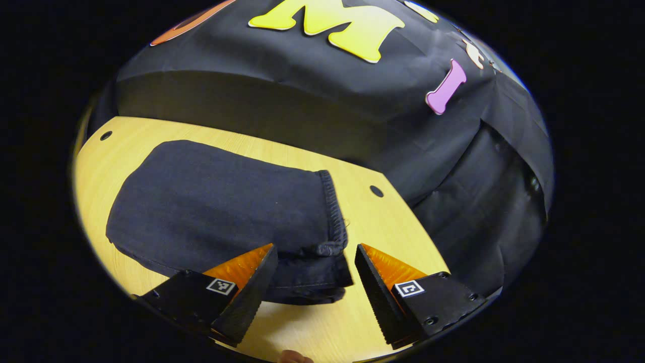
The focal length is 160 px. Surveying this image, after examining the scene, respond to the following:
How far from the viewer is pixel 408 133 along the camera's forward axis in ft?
1.37

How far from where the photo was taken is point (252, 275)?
8.5 centimetres

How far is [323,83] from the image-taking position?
30.0 cm

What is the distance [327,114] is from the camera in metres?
0.36

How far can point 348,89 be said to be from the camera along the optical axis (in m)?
0.32

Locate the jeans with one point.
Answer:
(221, 212)

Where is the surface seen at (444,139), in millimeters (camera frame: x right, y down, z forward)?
(431, -178, 422)

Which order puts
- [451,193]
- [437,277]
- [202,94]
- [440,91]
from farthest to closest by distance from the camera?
1. [451,193]
2. [440,91]
3. [202,94]
4. [437,277]

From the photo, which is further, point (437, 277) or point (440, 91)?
point (440, 91)

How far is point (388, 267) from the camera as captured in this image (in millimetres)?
94

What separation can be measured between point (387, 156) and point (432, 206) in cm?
33.3

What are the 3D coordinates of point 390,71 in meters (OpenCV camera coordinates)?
(0.177, -0.325, 0.283)

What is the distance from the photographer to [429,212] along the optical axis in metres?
0.56

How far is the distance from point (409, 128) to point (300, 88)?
33.4 centimetres

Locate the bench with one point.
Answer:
[383,217]

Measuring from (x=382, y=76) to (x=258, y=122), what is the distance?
0.33m

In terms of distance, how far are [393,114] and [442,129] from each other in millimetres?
216

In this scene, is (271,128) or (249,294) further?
(271,128)

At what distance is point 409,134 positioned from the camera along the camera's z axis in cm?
41.9
